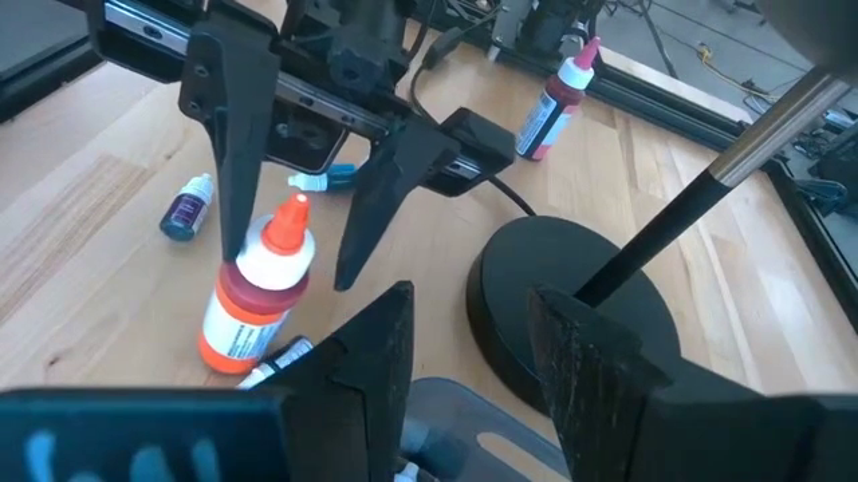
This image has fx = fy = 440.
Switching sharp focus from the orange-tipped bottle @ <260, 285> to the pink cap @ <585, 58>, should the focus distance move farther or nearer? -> Farther.
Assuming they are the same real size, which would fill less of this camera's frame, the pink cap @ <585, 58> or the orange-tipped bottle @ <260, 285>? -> The pink cap.
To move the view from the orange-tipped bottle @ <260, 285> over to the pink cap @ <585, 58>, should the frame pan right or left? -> Right.
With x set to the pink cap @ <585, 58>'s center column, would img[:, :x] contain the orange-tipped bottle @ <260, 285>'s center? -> Yes.
